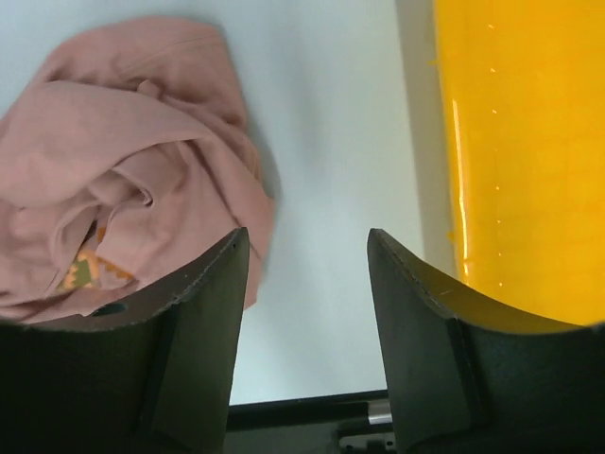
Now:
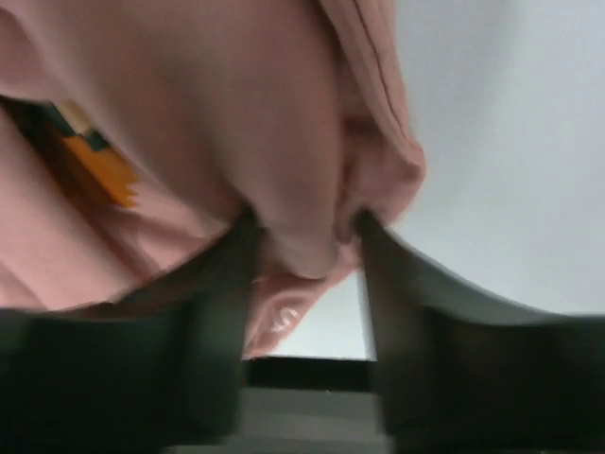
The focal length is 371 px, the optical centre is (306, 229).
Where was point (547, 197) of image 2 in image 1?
[253, 313]
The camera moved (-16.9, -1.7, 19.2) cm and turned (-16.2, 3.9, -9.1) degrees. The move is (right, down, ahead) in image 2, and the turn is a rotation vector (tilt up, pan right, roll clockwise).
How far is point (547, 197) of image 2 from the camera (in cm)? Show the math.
Match in image 1: (253, 313)
Lens distortion: small
Without the rotation = (253, 313) rotated by (16.2, -3.9, 9.1) degrees = (224, 196)
Parallax in x = 224 - 547 = -323 px
Pixels from centre = 224 - 306 = -82 px
Depth = (focal length · move right - pixels from centre · move ahead) / parallax = (371 · (-16.9) - (-82) · 19.2) / (-323) = (-6269.9 - (-1574.4)) / (-323) = -4695.5 / (-323) = 14.5 cm
